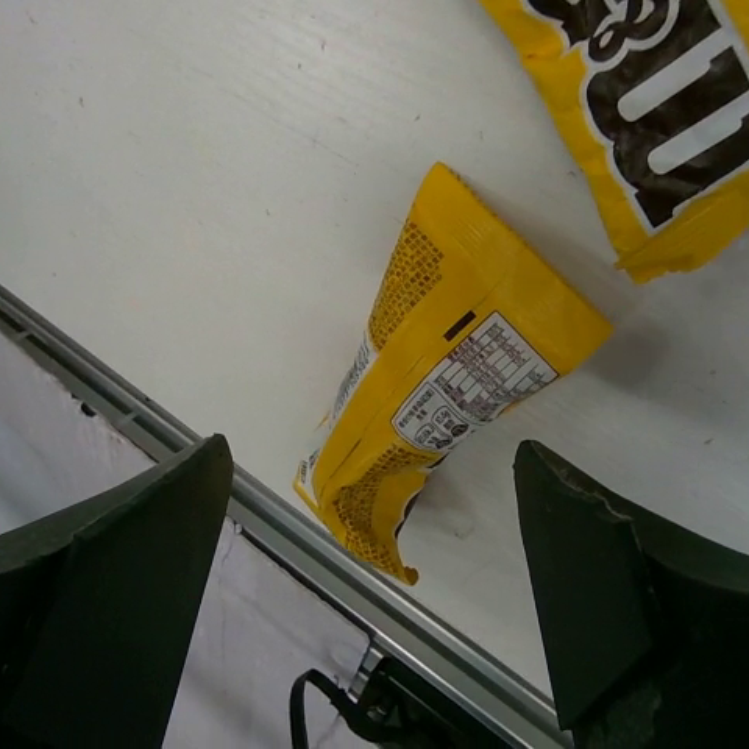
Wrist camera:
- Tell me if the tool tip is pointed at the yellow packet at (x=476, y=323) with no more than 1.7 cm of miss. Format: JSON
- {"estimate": false}
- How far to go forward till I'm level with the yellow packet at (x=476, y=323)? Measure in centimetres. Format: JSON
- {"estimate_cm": 3.2}
